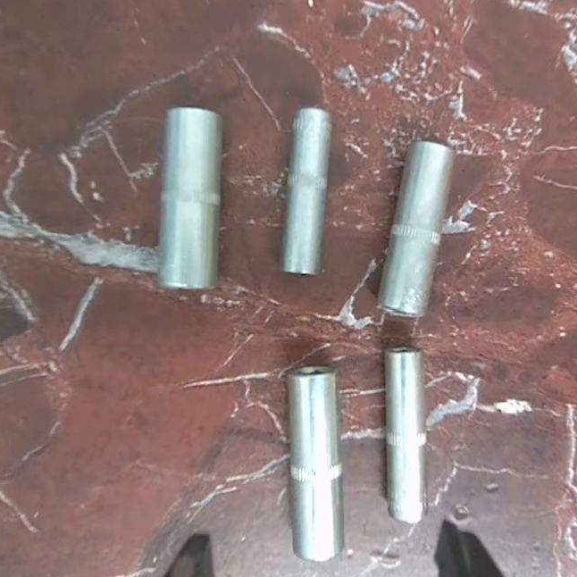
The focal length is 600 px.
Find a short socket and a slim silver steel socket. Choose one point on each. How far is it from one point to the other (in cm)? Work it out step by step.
Short socket: pixel (405, 289), depth: about 17.5 cm
Slim silver steel socket: pixel (309, 155), depth: about 17.7 cm
Difference across the image: about 4.6 cm
Depth difference = 17.7 - 17.5 = 0.2 cm
Distance = sqrt(difference across the image^2 + depth difference^2) = sqrt(4.6^2 + 0.2^2) = 4.6 cm
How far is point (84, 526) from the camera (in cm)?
17.3
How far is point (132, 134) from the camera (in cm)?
18.3
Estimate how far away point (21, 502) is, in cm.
17.2
